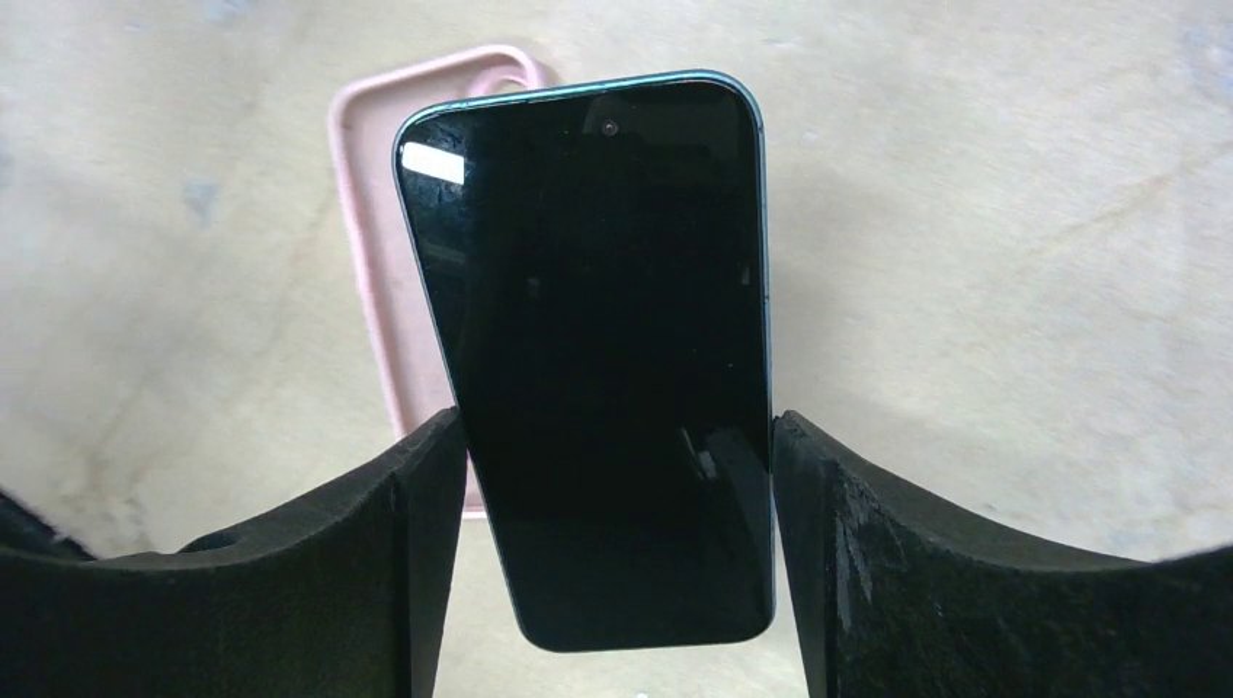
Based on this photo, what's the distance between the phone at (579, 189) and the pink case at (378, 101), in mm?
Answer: Around 133mm
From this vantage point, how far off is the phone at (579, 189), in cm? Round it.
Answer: Around 12cm
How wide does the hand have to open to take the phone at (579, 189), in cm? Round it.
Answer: Around 7cm
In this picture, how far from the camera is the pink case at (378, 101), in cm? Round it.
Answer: Around 21cm
